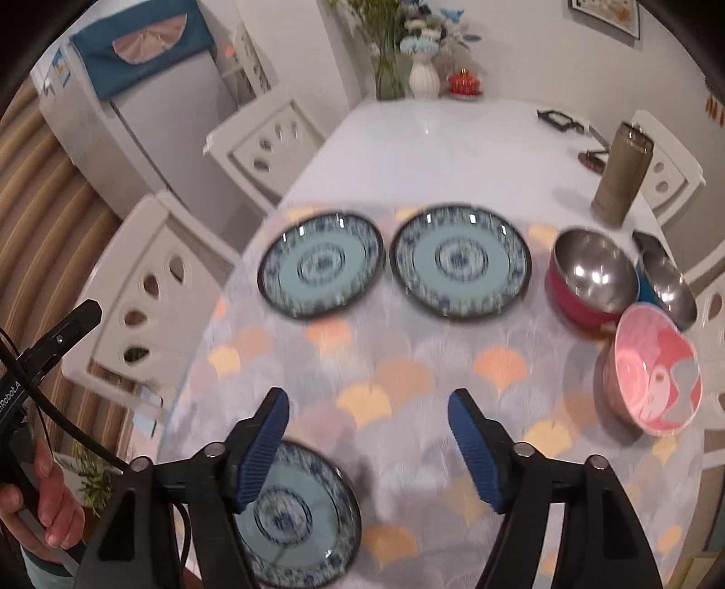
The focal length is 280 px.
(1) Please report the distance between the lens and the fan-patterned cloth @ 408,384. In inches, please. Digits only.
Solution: 10.7
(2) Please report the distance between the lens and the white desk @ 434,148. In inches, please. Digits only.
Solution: 18.9
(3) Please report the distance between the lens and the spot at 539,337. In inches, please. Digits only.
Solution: 10.3
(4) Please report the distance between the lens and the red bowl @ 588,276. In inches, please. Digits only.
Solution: 10.2
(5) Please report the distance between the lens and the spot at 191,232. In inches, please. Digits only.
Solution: 17.0
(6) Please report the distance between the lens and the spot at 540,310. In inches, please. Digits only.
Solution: 10.9
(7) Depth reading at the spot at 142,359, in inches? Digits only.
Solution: 14.7
